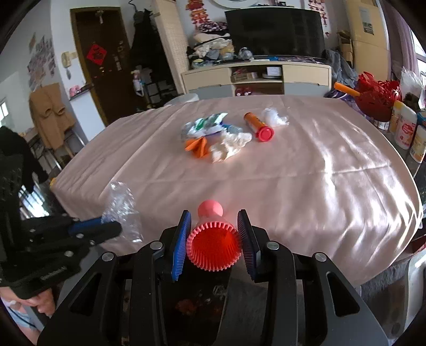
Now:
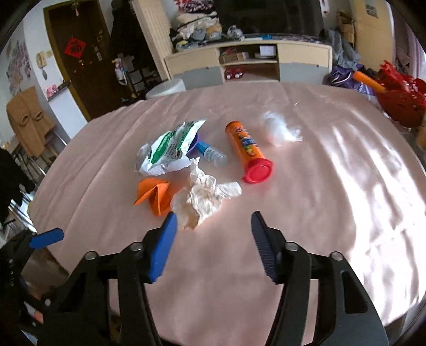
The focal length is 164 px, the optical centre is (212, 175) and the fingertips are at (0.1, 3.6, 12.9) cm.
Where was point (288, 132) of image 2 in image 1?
[279, 119]
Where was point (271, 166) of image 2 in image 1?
[272, 132]
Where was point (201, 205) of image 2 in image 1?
[229, 147]
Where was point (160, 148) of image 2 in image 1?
[200, 124]
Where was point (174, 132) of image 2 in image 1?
[207, 118]
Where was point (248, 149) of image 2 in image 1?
[259, 122]
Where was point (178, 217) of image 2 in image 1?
[215, 154]
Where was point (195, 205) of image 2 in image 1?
[226, 146]
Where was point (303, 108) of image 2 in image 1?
[293, 110]
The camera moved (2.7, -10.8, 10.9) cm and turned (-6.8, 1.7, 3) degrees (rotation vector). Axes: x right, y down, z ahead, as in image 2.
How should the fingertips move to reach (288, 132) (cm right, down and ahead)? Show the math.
Same point in image 1: (279, 119)
Lens distortion: too large to triangulate
Estimated depth: about 19.1 cm
Right of the camera: about 9.8 cm
Down from the camera: about -5.4 cm
From the fingertips = (right, down, depth) - fingertips = (9.8, -5.4, 19.1) - (0.1, 3.6, 12.9) = (9.7, -9.0, 6.2) cm
Between the fingers? no
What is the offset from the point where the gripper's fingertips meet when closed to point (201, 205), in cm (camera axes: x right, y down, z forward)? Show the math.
Same point in image 1: (229, 147)
Lens distortion: small
Without the rotation = (229, 147) rotated by (6.8, -1.7, -3) degrees = (222, 126)
Shift in y = 126 - 205 = -79 px
Pixels from centre = 126 - 175 = -49 px
Depth = (focal length * move down - pixels from centre * move ahead) / shift = (164 * (-10.8) - (-49) * 10.9) / (-79) = (-1771.2 - (-534.1)) / (-79) = -1237.1 / (-79) = 15.7 cm
Right of the camera = (x - centre x) * depth / focal length = (201 - 212) * 15.7 / 164 = -1.1 cm
Down from the camera = (y - centre y) * depth / focal length = (205 - 175) * 15.7 / 164 = 2.9 cm
From the fingertips = (right, down, depth) - fingertips = (-1.1, 2.9, 15.7) - (0.1, 3.6, 12.9) = (-1.2, -0.7, 2.8) cm
Between the fingers? no
